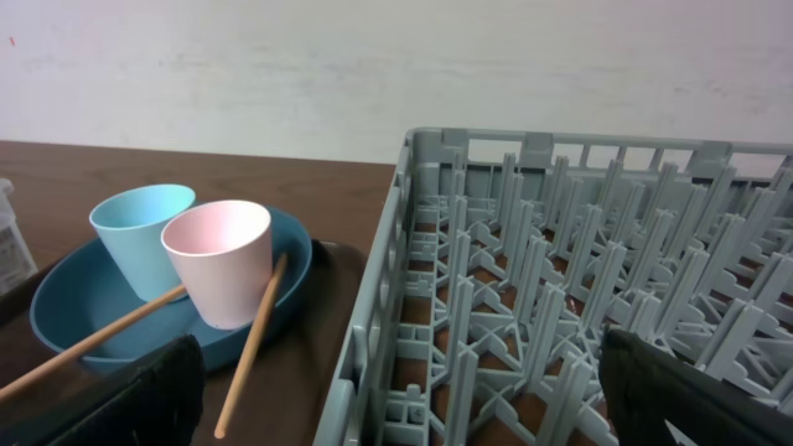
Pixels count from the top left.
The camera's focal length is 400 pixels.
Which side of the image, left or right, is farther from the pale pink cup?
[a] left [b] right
b
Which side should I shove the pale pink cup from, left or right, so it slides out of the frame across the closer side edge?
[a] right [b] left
a
